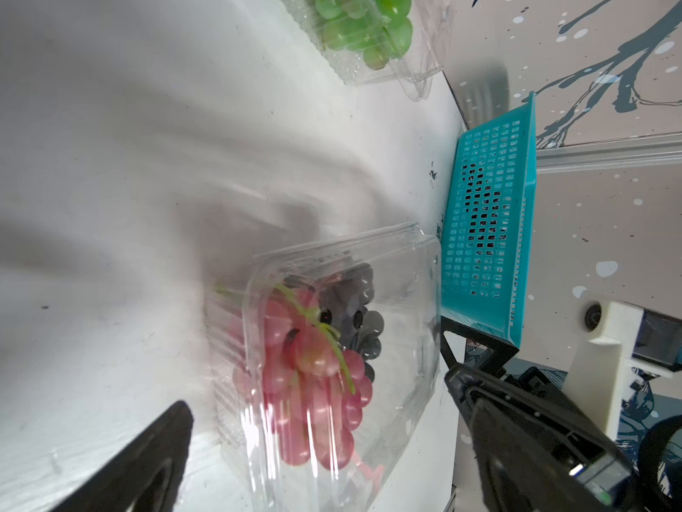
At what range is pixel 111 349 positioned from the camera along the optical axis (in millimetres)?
113

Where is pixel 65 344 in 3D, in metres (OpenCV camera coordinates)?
(-0.101, 0.031, 0.102)

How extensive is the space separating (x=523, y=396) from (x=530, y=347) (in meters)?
0.563

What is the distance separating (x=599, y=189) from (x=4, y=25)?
0.839 meters

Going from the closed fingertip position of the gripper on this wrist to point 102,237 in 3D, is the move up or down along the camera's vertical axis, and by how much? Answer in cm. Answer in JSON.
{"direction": "up", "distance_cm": 5.5}

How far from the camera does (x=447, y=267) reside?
1.435 ft

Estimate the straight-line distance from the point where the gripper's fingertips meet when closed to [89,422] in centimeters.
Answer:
9.7

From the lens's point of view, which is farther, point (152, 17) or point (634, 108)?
point (634, 108)

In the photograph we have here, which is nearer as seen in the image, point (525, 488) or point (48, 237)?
point (525, 488)

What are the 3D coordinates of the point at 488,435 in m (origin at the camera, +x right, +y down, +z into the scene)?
(0.044, 0.050, 0.089)

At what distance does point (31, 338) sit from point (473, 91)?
0.624 meters

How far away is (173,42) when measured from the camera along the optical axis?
122 millimetres

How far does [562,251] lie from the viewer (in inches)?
24.93

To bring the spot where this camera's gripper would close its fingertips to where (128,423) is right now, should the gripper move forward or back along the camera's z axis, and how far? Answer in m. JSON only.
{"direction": "forward", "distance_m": 0.025}

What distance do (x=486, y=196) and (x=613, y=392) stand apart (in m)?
0.293

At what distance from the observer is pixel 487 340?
0.274 meters

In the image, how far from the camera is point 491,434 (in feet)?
0.287

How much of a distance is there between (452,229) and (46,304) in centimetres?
45.2

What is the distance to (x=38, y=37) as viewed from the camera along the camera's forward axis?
0.089 metres

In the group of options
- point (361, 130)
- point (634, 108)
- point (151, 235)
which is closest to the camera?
point (151, 235)

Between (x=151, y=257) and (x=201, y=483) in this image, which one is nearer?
(x=151, y=257)

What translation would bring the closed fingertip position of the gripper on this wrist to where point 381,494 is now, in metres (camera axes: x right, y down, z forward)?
(0.051, 0.211, 0.247)

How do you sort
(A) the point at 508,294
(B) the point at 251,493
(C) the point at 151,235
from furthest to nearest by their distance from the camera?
(A) the point at 508,294, (B) the point at 251,493, (C) the point at 151,235

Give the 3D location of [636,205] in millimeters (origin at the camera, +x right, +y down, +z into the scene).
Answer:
(574, -94, 583)

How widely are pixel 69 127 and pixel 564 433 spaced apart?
0.266 m

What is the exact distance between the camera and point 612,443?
0.160 meters

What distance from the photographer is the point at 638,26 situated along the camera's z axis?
14.81 inches
